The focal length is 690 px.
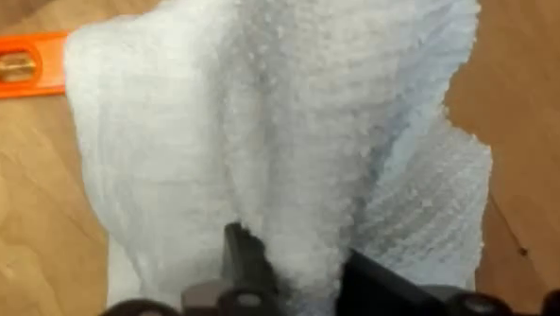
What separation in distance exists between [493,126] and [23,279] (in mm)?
331

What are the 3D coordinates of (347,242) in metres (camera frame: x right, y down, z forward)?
(0.014, 0.018, 0.153)

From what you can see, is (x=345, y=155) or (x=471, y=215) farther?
(x=471, y=215)

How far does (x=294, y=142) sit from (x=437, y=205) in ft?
0.146

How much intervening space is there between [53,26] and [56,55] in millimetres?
30

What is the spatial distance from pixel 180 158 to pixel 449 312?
2.94 inches

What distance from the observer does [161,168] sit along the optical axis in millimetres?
172

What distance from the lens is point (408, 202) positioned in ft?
0.568

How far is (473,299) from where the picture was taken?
0.434 feet

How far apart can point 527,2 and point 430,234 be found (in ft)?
1.033

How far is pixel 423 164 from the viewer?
17.4 cm

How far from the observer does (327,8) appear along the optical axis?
0.480 ft

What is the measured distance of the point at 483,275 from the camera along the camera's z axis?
0.473 m

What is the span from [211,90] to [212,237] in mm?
37

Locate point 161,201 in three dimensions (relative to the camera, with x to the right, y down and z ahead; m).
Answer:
(-0.030, 0.011, 0.173)

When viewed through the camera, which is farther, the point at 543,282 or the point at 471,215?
the point at 543,282

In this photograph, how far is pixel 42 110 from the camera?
45.5 centimetres

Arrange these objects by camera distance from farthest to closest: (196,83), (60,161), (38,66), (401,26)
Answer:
(60,161), (38,66), (196,83), (401,26)

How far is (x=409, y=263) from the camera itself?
0.174 meters

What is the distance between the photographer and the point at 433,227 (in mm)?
175

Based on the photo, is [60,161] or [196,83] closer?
[196,83]

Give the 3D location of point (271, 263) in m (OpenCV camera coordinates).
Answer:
(-0.002, 0.022, 0.148)

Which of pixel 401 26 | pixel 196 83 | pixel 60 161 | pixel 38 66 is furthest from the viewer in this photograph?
pixel 60 161
